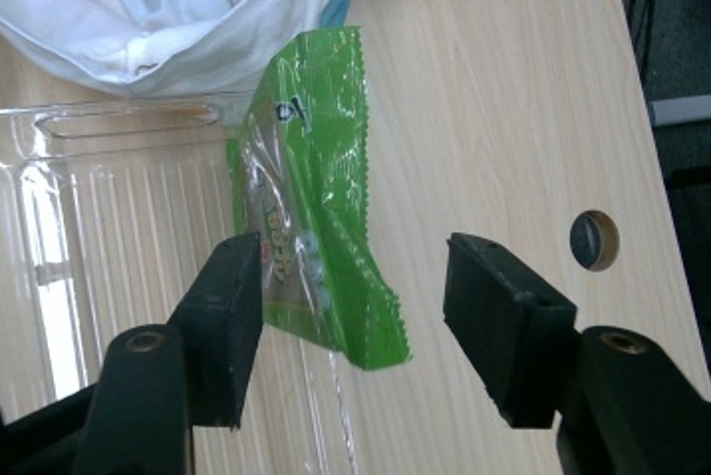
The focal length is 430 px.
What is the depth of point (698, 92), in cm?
123.1
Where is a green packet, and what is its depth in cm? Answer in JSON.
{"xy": [294, 154], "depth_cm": 14.9}
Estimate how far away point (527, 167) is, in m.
0.332
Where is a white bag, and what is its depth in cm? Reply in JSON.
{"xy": [130, 46], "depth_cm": 19.9}
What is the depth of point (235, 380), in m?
0.075
